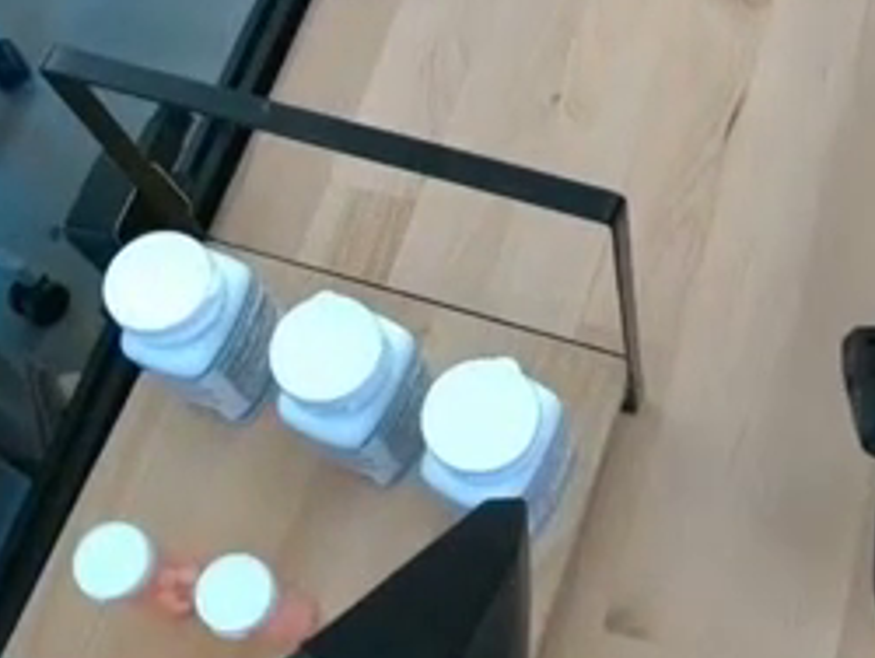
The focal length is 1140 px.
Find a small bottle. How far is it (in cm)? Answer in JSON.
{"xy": [344, 355], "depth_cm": 38.7}
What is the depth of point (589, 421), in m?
0.463
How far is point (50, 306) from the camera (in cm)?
144.7
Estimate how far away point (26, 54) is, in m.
1.619
